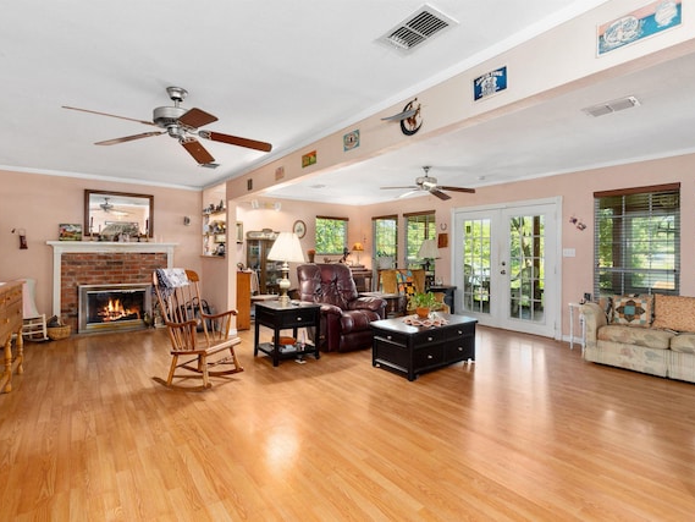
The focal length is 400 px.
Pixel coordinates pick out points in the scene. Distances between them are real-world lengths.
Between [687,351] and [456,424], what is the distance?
8.77 ft

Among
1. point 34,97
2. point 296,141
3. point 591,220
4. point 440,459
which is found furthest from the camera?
point 591,220

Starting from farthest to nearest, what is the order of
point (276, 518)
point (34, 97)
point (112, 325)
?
1. point (112, 325)
2. point (34, 97)
3. point (276, 518)

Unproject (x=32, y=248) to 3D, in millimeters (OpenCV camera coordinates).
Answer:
(-4480, -175, 5849)

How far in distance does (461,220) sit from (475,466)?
5291 mm

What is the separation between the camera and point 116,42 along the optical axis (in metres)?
2.35

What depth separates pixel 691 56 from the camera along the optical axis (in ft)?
7.89

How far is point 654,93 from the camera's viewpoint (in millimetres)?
2951

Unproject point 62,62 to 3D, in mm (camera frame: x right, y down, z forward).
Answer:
(-1819, -1267, 2623)

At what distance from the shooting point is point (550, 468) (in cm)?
229

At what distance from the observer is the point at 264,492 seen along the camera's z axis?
2111 millimetres

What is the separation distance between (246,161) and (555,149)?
3739 millimetres

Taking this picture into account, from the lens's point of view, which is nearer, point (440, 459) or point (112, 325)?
point (440, 459)

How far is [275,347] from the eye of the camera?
4368mm

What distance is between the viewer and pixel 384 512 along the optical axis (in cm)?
192

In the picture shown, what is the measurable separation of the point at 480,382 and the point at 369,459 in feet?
5.97

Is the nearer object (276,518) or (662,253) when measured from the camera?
(276,518)

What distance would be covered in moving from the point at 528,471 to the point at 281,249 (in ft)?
10.4

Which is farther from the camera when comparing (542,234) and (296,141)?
(542,234)

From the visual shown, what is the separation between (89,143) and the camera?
14.7ft

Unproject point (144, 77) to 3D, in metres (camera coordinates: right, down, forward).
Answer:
(-1.39, -1.26, 2.80)

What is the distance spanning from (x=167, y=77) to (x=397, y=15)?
65.5 inches

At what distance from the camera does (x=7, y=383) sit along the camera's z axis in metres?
3.59
